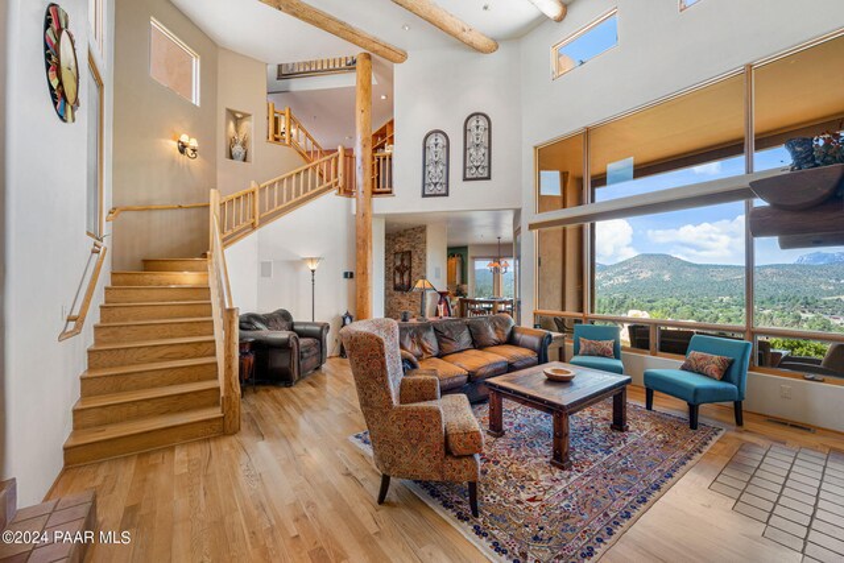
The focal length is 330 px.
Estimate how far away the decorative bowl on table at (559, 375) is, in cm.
304.7
